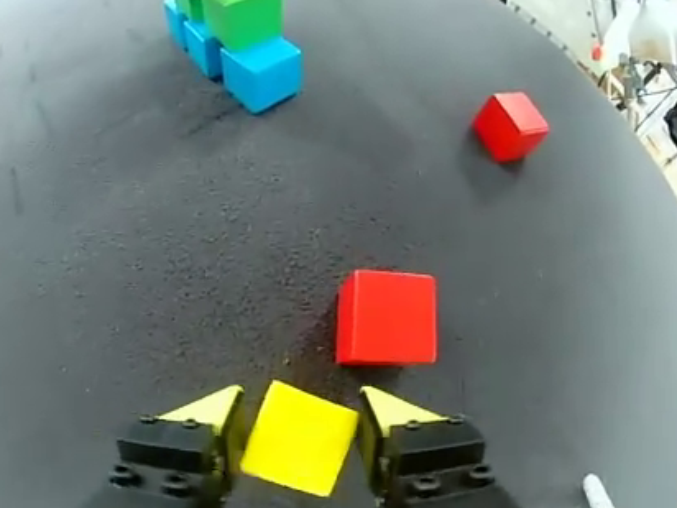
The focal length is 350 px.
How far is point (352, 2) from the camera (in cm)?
22.4
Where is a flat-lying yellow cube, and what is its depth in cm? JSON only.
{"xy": [301, 438], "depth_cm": 9.8}
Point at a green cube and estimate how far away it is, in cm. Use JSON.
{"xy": [242, 13], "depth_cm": 13.0}
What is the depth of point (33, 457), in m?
0.106
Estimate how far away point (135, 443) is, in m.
0.063
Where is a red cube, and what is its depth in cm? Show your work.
Pixel: (388, 309)
Edges: (386, 272), (386, 364)
Size in the image = 364 − 272 = 92 px
Actual size ≈ 3.1 cm
Depth = focal length × actual size / size in the image = 350 × 3.1 / 92 = 11.8 cm
